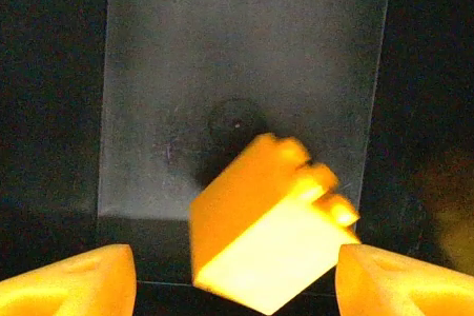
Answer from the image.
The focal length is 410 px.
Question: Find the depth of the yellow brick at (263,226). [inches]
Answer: 4.5 in

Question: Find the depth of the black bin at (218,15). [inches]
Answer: 5.7 in

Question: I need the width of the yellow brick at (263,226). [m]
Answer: 0.051 m

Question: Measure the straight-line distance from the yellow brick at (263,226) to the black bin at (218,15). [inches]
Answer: 2.9 in

